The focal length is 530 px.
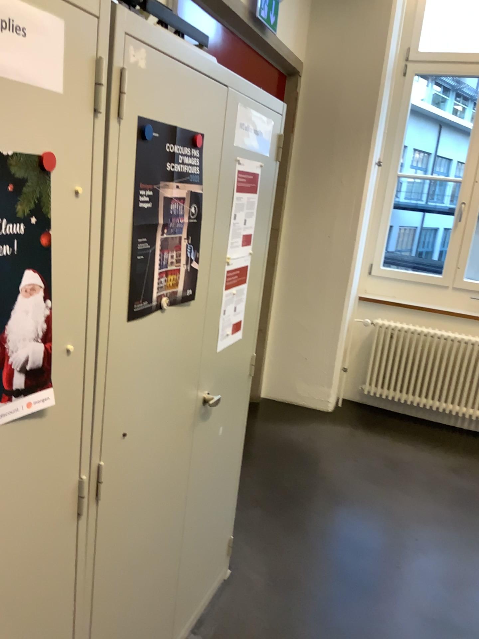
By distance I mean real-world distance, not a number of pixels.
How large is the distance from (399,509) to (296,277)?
5.85ft

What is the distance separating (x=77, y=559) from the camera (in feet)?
3.77

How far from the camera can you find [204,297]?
1.53 metres

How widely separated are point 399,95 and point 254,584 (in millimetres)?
3442

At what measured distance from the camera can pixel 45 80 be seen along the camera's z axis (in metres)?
0.80

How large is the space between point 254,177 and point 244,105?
0.76ft

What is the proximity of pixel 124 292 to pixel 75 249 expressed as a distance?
0.20 meters

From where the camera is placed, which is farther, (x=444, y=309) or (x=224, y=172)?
(x=444, y=309)

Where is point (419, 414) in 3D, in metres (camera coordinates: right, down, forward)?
(1.38, 0.78, 4.05)

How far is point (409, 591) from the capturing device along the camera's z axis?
2.26 meters

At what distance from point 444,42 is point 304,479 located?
10.6 ft

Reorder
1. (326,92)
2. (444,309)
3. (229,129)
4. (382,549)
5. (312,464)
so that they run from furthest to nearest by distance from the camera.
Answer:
(444,309)
(326,92)
(312,464)
(382,549)
(229,129)

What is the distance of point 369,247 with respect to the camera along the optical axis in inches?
160

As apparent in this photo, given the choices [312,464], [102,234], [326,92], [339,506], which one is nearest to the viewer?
[102,234]

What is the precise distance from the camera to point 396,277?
4227mm

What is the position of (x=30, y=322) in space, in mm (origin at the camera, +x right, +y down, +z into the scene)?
(-340, 15, 863)

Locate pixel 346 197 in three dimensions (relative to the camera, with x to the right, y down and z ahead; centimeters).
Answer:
(76, -81, 374)

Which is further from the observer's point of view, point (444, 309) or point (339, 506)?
point (444, 309)

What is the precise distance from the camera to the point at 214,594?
213 centimetres

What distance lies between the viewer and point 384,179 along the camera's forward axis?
4047 mm

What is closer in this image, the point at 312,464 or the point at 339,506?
the point at 339,506

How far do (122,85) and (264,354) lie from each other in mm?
3263

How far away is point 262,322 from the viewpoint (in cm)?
398
